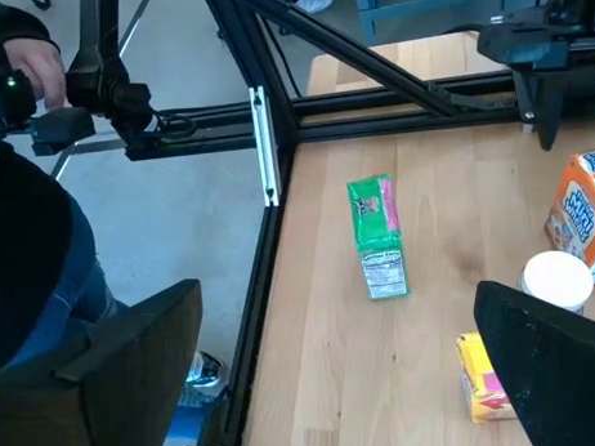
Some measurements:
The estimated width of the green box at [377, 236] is 4 centimetres.
